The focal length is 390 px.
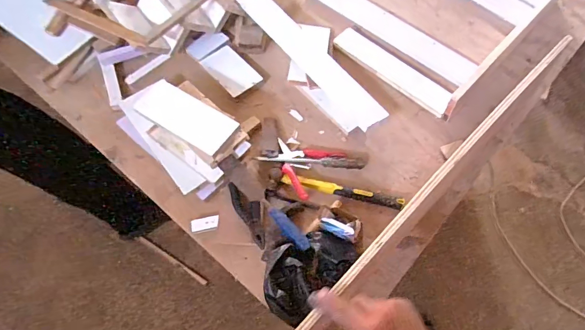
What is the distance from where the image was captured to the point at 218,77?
3.218ft

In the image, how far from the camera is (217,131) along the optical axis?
0.80 metres

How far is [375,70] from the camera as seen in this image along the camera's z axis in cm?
94.6

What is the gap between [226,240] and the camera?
800mm

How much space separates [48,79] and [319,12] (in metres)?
0.68

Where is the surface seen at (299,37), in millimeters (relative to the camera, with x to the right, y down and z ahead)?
(24, -316, 1003)

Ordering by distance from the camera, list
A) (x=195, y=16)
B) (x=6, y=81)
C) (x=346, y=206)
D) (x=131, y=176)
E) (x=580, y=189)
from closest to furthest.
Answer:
(x=346, y=206), (x=131, y=176), (x=195, y=16), (x=6, y=81), (x=580, y=189)

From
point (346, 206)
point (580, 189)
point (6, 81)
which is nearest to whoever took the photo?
point (346, 206)

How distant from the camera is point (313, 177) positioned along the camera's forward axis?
2.732 ft

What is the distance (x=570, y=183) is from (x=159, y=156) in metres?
1.64

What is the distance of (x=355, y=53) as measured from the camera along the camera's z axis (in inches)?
38.60

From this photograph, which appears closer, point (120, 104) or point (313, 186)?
point (313, 186)

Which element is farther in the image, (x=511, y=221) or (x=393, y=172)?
(x=511, y=221)

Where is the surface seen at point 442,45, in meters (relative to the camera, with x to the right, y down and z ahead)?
(0.379, -0.299, 0.950)

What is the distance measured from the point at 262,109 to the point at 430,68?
0.42 metres

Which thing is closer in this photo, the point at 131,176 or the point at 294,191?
the point at 294,191

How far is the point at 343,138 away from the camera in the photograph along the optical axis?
88.1 cm

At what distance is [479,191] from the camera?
1.57m

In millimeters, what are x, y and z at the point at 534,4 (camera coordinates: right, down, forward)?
(614, -408, 931)

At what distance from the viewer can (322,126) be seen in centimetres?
90.8

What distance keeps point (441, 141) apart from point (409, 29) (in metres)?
0.34

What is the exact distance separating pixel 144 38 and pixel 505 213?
143.9 cm

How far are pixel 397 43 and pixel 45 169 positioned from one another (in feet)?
3.42
